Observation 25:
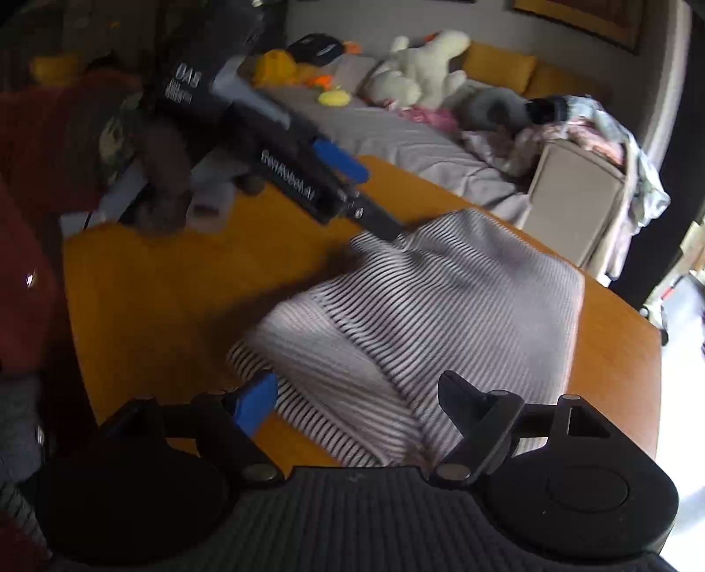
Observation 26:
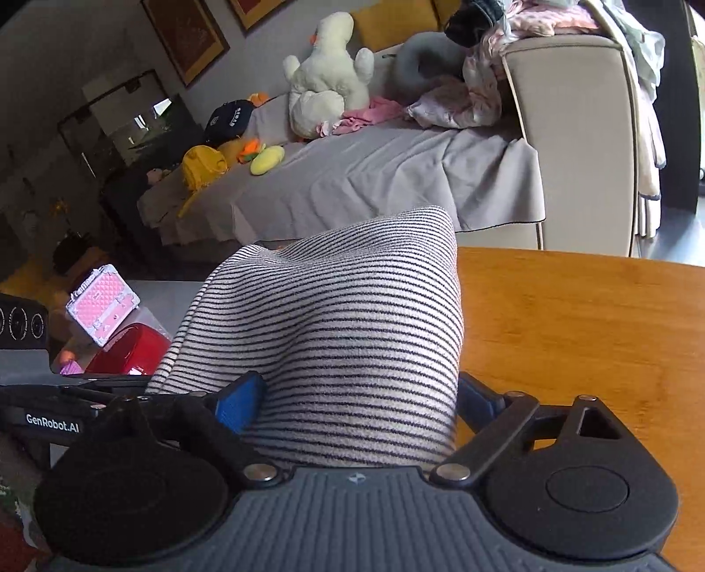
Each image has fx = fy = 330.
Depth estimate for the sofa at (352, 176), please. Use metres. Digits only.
0.82
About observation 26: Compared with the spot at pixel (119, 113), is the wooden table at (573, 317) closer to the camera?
yes
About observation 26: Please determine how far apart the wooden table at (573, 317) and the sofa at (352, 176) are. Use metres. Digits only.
0.76
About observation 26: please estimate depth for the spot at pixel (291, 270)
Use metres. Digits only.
0.15
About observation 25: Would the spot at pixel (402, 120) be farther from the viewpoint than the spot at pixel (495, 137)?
yes
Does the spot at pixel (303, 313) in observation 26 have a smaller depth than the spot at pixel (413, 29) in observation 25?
yes
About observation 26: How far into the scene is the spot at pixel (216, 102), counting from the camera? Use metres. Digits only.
1.98
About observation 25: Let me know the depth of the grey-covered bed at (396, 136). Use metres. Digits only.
1.08
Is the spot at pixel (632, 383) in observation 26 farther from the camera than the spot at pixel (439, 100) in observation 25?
no
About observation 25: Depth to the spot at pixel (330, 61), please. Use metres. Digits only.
1.73
